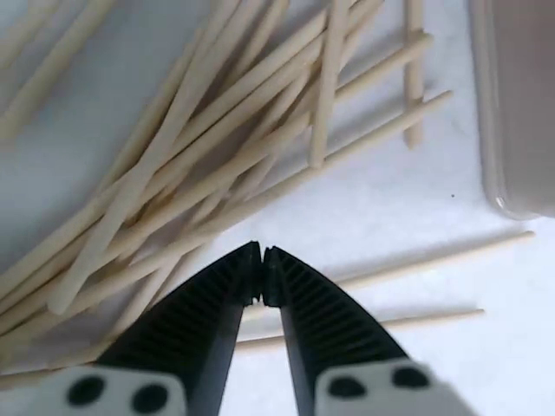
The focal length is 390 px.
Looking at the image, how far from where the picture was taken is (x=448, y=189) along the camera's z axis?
160mm

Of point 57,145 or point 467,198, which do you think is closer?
point 57,145

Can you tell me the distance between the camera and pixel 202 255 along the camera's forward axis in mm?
146

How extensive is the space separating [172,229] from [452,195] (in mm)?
112

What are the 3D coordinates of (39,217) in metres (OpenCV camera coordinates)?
(-0.083, 0.003, 0.133)

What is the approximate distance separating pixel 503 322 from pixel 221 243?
131 mm

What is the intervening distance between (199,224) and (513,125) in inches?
4.78

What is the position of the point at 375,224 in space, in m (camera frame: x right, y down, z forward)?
(0.036, 0.006, 0.156)

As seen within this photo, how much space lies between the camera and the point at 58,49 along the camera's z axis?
0.12 m

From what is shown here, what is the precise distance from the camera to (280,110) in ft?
0.45

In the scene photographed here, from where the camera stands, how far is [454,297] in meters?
0.17

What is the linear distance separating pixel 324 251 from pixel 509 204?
7.8 cm

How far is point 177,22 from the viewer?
0.13 meters

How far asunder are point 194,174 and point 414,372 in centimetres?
9.6

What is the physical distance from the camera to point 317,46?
133 millimetres

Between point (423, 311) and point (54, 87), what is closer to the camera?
point (54, 87)

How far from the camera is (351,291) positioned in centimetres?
15.9

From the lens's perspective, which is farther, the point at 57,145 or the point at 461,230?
the point at 461,230

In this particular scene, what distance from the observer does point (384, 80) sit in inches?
5.82

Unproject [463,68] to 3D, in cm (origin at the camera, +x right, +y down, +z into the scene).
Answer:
(6.9, -5.4, 15.3)

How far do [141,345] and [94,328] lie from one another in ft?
0.22
